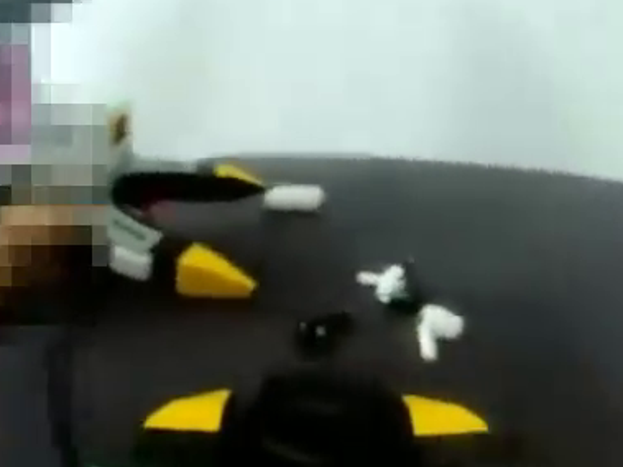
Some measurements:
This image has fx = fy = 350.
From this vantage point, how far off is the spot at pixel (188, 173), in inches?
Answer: 11.0 in
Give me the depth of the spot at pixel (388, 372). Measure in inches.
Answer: 5.6 in
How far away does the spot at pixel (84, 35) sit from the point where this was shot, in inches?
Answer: 39.7 in
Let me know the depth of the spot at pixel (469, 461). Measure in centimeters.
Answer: 6.7 cm
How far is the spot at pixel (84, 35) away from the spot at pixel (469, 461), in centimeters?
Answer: 159.3 cm
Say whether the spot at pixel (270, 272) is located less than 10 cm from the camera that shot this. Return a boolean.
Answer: false
